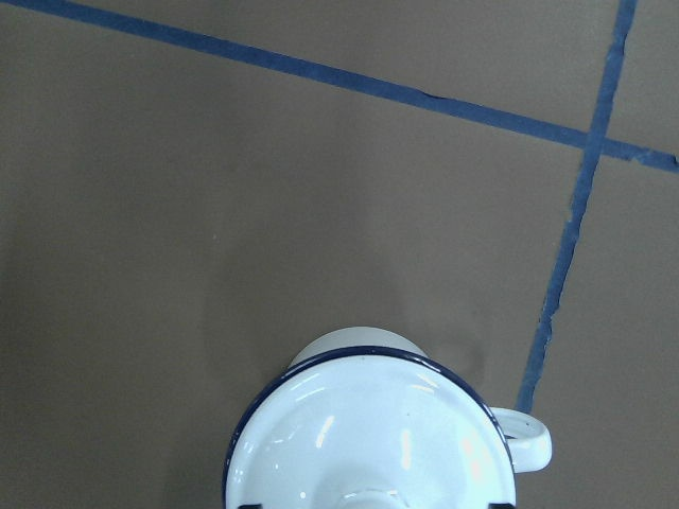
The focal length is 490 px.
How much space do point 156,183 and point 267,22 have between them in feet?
0.370

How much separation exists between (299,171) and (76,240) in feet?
0.446

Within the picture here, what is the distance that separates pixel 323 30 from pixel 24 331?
24.7 centimetres

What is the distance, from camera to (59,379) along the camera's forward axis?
0.288 m

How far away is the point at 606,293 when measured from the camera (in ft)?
0.923

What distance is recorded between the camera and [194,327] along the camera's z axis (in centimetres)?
28.6

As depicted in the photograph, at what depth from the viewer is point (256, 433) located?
18.6cm

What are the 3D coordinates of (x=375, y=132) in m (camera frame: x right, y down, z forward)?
(0.020, -0.072, 0.282)

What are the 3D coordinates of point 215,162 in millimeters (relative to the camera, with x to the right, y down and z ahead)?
(-71, -54, 284)

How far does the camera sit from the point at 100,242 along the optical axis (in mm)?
286

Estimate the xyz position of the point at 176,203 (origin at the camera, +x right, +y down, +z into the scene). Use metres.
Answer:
(-0.094, -0.031, 0.285)

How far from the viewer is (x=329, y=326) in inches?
11.21

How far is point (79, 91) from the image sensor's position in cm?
28.6

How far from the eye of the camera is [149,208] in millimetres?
285

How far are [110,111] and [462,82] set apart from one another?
203mm

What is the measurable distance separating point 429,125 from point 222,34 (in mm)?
130

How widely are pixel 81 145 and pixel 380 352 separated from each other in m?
0.218

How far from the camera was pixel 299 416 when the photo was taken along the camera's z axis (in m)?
0.183
